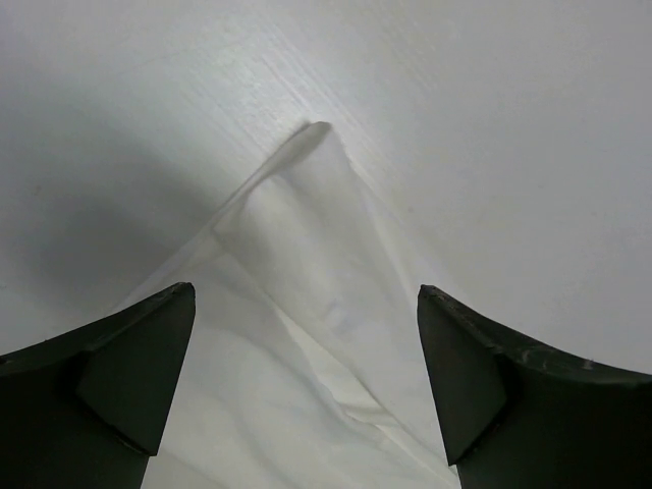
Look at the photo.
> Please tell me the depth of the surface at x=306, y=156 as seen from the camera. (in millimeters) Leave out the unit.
259
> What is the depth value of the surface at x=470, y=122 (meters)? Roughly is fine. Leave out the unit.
0.28
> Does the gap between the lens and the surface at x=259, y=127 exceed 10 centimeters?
yes
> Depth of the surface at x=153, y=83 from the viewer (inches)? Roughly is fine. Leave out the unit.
9
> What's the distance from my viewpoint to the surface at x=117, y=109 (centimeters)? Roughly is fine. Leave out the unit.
22
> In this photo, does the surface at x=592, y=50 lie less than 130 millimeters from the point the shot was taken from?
no
